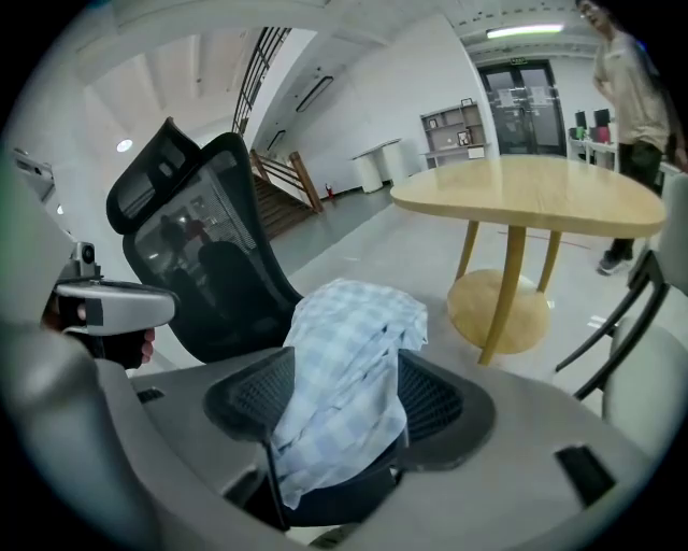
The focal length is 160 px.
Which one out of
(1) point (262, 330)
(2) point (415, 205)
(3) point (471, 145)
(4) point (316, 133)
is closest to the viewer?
(2) point (415, 205)

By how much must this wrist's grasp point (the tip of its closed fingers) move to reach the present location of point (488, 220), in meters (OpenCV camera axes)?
(0.146, -0.104, 0.018)

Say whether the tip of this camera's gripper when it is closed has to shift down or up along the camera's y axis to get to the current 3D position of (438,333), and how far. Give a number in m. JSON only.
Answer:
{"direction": "down", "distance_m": 0.249}

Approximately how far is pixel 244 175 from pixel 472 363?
3.266 ft

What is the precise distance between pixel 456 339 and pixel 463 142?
8.570 ft

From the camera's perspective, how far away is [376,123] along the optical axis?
2.268 m

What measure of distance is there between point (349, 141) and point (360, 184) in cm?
98.8

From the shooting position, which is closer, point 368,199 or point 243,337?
point 243,337

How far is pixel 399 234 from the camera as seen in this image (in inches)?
66.92

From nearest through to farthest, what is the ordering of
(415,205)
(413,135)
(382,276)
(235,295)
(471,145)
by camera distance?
(415,205)
(235,295)
(382,276)
(471,145)
(413,135)

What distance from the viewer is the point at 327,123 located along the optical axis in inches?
111.95

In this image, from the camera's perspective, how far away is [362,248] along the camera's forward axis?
1613 mm

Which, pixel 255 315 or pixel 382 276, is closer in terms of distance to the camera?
pixel 255 315

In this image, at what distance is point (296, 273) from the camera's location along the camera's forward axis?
123.1cm

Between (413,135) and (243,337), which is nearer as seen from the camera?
(243,337)

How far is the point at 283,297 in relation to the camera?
38.9 cm

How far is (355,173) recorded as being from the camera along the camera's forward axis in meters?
3.398

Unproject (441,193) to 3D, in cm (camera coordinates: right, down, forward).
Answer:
(14.0, -11.8, 20.6)

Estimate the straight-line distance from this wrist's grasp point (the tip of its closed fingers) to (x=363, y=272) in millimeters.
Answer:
1283

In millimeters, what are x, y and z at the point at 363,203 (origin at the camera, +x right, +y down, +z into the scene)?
(257, -1006, 2260)

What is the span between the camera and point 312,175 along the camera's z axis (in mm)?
4389

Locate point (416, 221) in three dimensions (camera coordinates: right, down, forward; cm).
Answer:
(83.9, -61.6, 180.3)

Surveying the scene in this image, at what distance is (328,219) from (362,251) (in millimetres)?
976

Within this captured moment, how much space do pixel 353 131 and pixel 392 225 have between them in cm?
246.9

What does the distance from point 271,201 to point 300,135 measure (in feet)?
7.005

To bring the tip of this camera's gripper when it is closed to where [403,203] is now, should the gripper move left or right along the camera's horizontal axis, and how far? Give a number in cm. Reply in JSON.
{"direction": "right", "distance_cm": 10.0}

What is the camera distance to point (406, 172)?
91.21 inches
